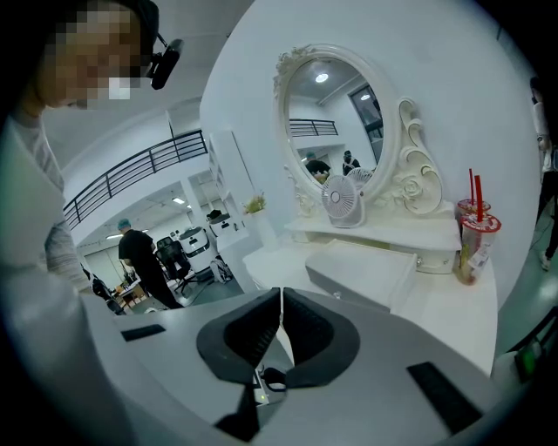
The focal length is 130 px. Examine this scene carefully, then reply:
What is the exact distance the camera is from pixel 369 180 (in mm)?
370

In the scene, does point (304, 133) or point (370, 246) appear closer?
point (370, 246)

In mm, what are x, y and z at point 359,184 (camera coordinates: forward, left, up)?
(406, -270, 137)

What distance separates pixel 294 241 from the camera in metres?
0.741

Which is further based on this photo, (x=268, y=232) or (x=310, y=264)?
(x=268, y=232)

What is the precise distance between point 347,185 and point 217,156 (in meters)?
1.313

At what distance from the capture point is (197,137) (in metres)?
2.888

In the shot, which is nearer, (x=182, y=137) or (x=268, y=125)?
(x=268, y=125)

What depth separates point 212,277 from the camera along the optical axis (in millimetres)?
2367

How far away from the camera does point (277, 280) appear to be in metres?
0.451

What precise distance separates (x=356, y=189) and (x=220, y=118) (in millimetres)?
1898

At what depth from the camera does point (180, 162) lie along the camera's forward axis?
2683 mm

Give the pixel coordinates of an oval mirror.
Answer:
(336,121)

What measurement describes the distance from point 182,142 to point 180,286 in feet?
11.900

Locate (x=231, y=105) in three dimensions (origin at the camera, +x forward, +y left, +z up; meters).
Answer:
(0.952, 0.476, 1.120)

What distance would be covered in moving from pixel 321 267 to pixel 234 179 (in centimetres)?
126.3

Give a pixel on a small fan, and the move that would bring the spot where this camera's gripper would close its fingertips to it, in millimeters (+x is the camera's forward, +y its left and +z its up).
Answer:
(339,201), offset (312, -202, 127)

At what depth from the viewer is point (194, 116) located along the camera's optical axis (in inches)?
119.31

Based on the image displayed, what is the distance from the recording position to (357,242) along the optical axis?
39.3 centimetres
